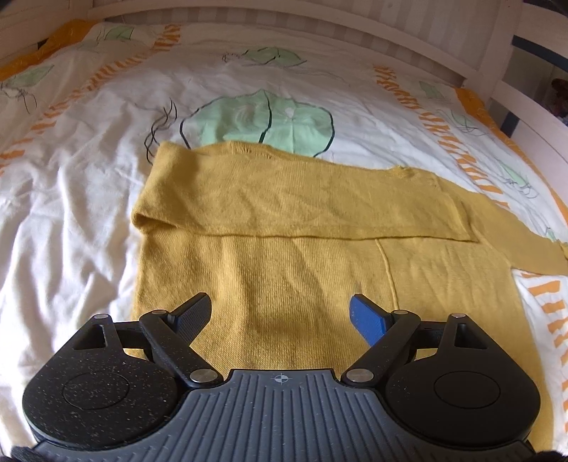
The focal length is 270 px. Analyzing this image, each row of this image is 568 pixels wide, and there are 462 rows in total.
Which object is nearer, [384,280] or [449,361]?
[449,361]

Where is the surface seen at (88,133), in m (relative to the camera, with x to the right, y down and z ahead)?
(-0.286, -0.154, 0.295)

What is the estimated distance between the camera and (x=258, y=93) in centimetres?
46.5

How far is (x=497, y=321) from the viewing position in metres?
0.19

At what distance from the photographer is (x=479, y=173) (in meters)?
0.42

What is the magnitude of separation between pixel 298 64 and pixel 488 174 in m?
0.60

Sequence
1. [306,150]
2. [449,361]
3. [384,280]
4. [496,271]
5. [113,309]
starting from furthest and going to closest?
1. [306,150]
2. [496,271]
3. [384,280]
4. [113,309]
5. [449,361]

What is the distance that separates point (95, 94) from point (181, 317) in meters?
0.55

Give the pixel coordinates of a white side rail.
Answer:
[533, 117]

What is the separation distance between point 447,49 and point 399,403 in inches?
55.81

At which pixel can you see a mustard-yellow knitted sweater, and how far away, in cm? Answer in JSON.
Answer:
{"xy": [319, 248], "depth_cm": 22.1}

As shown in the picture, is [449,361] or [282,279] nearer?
[449,361]

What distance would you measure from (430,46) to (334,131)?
984 millimetres

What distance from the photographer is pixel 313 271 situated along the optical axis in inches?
8.15

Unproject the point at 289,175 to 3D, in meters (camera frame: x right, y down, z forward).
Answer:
(0.009, -0.066, 0.280)

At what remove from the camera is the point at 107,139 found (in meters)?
0.28

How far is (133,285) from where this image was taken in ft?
0.57

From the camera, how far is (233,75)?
0.52m

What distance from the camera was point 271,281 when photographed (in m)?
0.19
